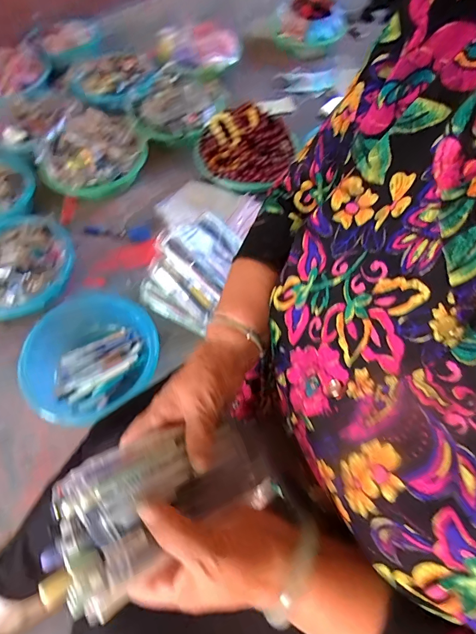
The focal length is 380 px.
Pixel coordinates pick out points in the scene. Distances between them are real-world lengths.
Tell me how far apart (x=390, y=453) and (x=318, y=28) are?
4.389 feet

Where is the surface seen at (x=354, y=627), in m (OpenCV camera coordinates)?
(0.075, 0.200, 0.242)

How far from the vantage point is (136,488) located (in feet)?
0.88

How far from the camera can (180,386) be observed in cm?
32.6

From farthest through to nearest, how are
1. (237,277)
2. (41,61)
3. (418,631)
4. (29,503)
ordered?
(41,61) → (29,503) → (237,277) → (418,631)

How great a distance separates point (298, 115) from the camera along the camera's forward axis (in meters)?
1.07

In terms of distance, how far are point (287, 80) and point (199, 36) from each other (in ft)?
0.97

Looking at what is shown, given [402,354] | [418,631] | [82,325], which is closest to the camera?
[402,354]

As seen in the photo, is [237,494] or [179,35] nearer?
[237,494]

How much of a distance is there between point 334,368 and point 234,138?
2.292 feet

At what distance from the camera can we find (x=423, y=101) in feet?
0.66

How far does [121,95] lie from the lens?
3.247 ft

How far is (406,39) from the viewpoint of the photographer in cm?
22.3

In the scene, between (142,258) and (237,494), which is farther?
(142,258)

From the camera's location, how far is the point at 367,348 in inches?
9.51

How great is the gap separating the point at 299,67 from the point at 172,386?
1.20 meters

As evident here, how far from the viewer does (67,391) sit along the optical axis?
662mm

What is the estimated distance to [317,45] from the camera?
3.779 feet

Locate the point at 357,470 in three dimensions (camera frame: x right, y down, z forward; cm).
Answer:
(7.7, 9.9, 24.3)

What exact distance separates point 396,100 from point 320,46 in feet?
3.89

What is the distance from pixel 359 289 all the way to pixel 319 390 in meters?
0.08

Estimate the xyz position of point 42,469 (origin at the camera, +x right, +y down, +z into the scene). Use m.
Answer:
(-0.333, 0.260, 0.642)

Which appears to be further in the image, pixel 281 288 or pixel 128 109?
pixel 128 109
